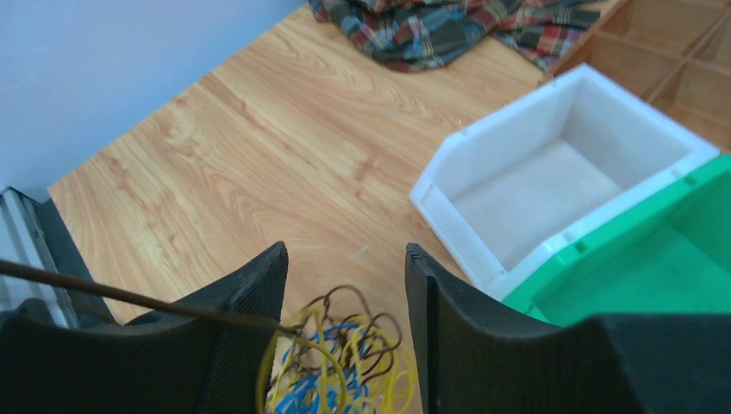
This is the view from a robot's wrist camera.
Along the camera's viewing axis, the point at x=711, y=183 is 24.5 centimetres out.
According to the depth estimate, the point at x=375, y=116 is 43.8 centimetres from the camera.
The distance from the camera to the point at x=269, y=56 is 54.4 centimetres.
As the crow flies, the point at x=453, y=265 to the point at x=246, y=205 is 22.7 centimetres.
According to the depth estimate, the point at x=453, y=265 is 32.4 centimetres from the camera.
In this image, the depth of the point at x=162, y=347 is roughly 5.7 centimetres.
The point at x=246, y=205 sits 40.4 centimetres from the camera.
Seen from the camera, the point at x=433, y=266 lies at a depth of 11.6 centimetres.
